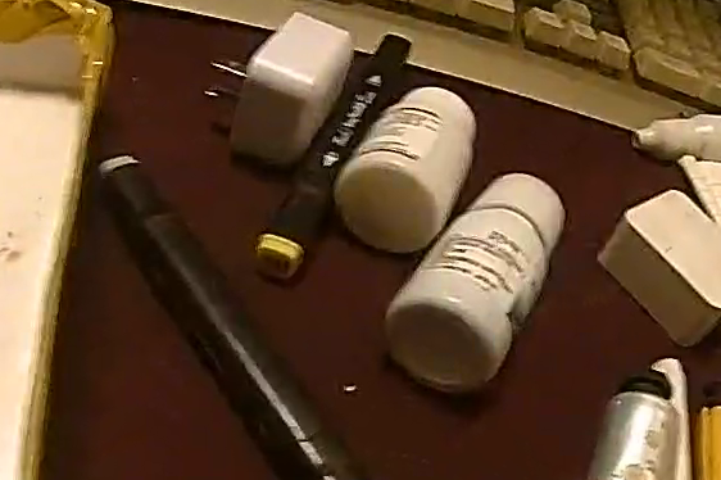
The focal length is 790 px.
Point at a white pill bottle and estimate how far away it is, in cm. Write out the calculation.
Location: (477, 281)
Endpoints: (427, 253), (530, 307)
Size in pixels = sqrt((530 - 427)**2 + (307 - 253)**2) = 116 px
True size ~ 3.2 cm
Distance = focal length * true size / size in pixels = 790 * 3.2 / 116 = 21.8 cm
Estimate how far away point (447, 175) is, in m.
0.232
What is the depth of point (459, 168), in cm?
24.0
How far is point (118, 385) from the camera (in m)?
0.198
